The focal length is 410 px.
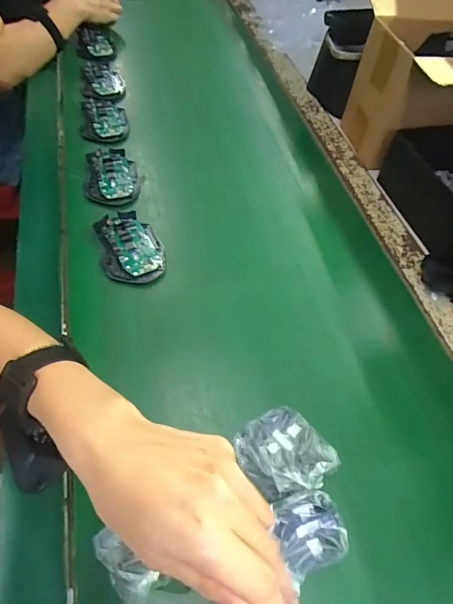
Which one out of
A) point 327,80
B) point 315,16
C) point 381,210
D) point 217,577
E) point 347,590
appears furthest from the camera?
point 315,16

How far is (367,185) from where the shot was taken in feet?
2.07

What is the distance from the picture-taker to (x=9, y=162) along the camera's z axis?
1059mm

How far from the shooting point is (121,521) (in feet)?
0.71

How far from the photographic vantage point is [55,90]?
838 millimetres

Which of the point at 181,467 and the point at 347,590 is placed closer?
the point at 181,467

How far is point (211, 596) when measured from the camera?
0.20 m

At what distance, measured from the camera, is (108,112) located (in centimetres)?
74.6

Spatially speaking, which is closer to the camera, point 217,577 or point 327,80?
point 217,577

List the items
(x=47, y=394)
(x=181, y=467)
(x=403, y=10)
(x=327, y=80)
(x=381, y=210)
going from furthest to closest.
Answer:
1. (x=327, y=80)
2. (x=403, y=10)
3. (x=381, y=210)
4. (x=47, y=394)
5. (x=181, y=467)

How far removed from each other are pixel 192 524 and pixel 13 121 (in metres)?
1.10

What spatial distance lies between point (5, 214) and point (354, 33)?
3.201 feet

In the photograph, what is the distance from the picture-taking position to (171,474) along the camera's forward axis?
21.9 centimetres

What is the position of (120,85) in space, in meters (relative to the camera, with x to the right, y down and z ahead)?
(-0.216, -0.441, 0.839)

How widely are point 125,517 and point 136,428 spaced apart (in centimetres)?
4.8

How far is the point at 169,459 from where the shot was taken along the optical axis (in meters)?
0.23

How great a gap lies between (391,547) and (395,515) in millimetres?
27

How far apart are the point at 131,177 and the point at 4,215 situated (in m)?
0.72

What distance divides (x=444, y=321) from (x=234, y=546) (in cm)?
39.0

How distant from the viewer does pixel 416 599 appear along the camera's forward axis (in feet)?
1.08

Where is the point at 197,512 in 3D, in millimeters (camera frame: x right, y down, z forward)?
(-14, 103, 203)

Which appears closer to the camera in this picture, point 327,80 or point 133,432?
point 133,432

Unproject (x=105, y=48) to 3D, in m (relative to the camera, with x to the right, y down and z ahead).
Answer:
(-0.279, -0.585, 0.951)
